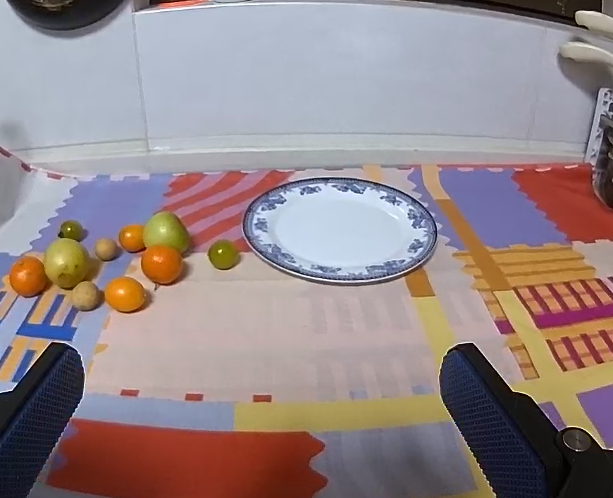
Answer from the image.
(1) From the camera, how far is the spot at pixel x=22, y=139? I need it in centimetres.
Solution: 56.2
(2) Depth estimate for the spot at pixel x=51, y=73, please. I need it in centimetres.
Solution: 51.0
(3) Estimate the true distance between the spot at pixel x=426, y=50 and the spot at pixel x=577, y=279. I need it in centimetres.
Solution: 35.5
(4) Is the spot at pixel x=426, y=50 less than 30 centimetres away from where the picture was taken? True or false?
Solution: false
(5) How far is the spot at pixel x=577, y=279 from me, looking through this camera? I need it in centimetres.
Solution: 42.0
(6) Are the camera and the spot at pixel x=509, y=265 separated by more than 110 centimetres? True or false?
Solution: false
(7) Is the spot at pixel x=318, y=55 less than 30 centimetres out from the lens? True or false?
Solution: false
